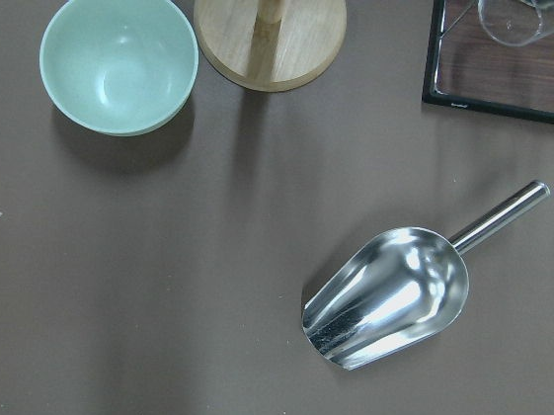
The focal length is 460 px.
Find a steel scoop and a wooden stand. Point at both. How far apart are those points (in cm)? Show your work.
Steel scoop: pixel (399, 291), depth ≈ 40.4 cm
Wooden stand: pixel (268, 44), depth ≈ 44.3 cm
Offset across the image ≈ 26.1 cm
Depth offset = 44.3 − 40.4 = 3.9 cm
Distance = √(offset across the image² + depth offset²) = √(26.1² + 3.9²) = 26.4 cm
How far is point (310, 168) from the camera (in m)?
0.44
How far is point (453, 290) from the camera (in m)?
0.39
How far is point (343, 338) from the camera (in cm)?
40.7
